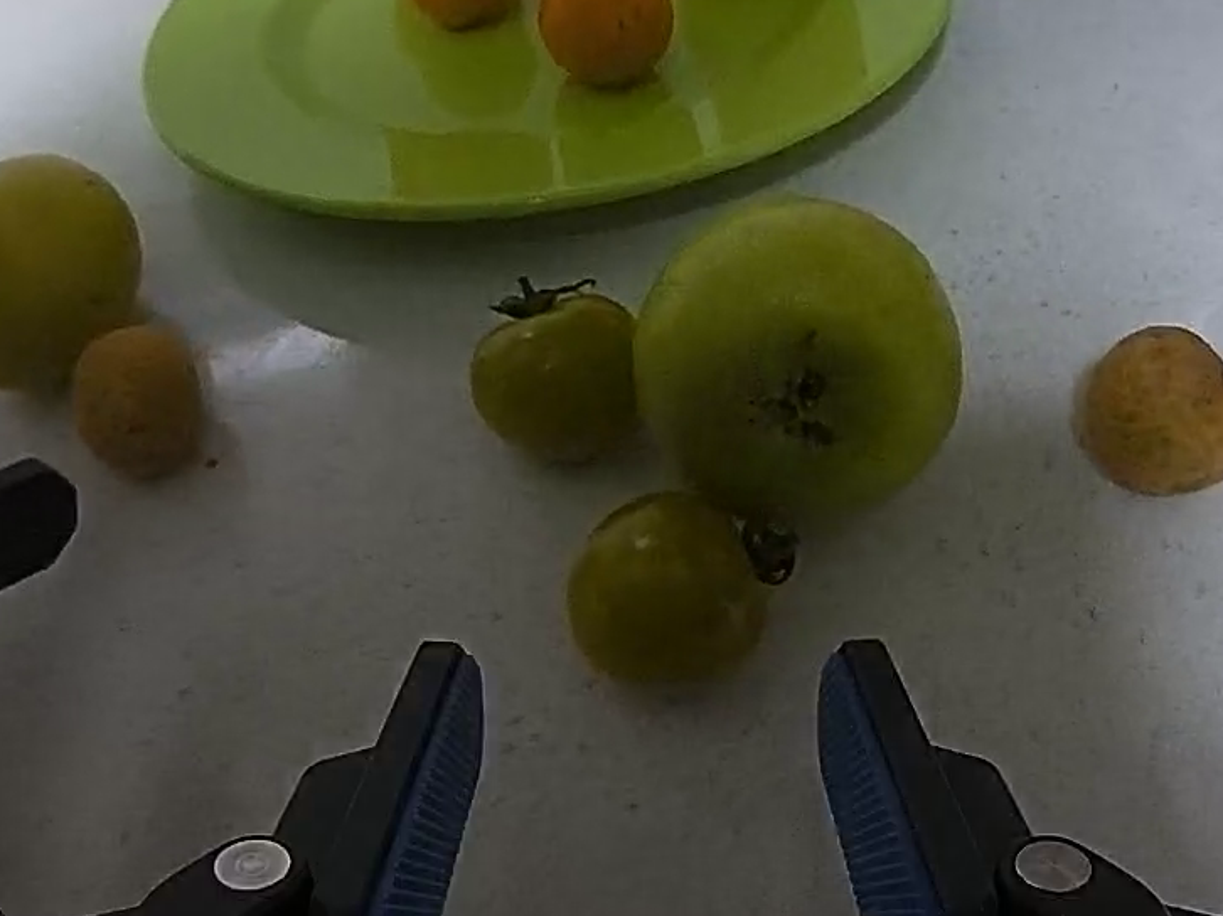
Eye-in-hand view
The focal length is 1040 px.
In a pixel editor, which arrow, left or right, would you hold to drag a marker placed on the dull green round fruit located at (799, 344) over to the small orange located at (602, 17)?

left

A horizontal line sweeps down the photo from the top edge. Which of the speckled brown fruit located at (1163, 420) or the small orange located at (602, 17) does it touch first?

the small orange

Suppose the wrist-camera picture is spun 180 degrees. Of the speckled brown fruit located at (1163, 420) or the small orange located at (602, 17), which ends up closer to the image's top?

the speckled brown fruit

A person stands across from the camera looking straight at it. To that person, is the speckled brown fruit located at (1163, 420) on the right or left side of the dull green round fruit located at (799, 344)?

left

